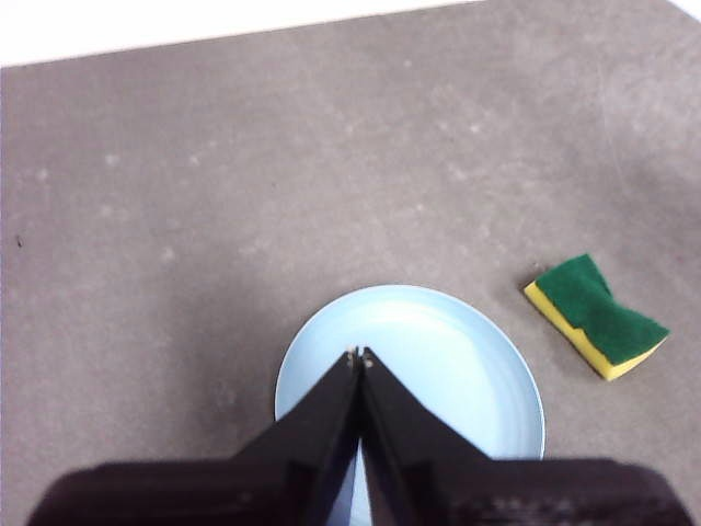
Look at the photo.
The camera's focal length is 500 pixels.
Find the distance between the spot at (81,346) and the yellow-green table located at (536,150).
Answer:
This photo doesn't show any yellow-green table.
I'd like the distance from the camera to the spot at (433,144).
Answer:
60.8 cm
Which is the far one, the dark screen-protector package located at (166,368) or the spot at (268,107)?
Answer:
I don't see a dark screen-protector package.
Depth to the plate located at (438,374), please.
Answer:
41.4 cm
